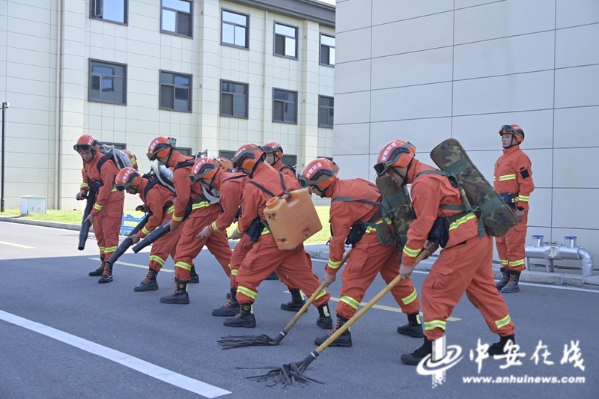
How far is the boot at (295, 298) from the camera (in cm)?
602.0
